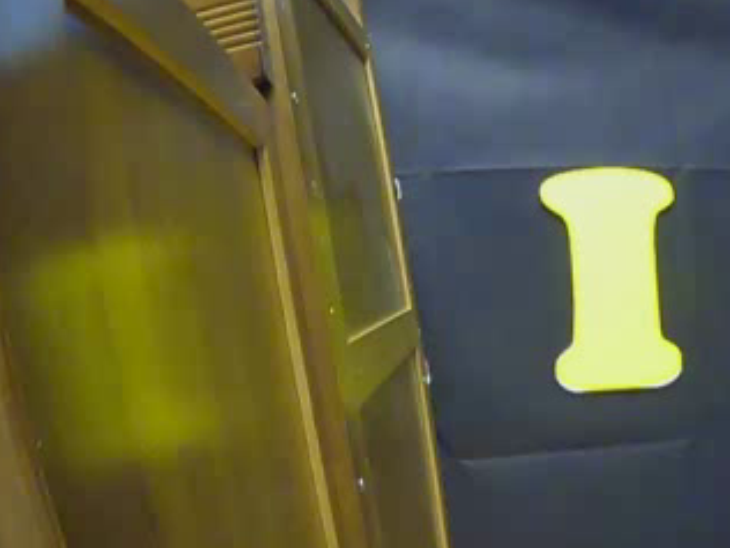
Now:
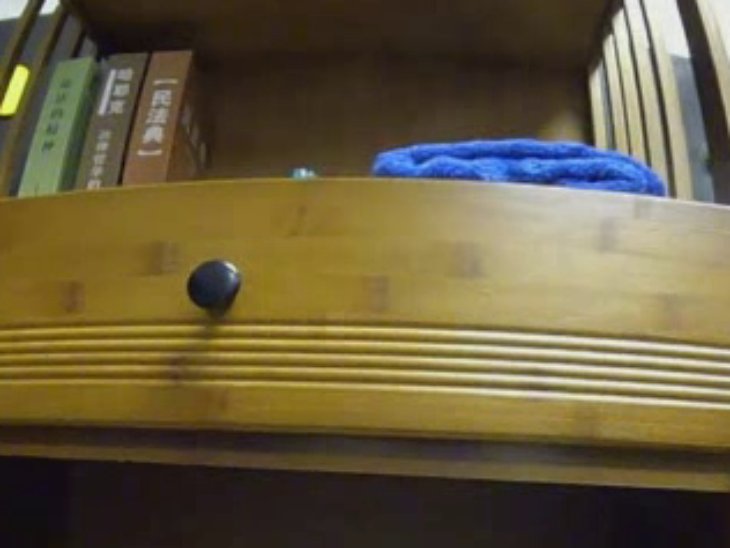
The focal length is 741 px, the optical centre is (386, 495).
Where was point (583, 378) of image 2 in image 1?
hidden
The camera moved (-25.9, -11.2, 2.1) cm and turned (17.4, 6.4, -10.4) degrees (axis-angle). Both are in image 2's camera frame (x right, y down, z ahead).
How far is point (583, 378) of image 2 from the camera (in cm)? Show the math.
Same point in image 1: hidden, so can't triangulate
Depth ≈ 34.0 cm
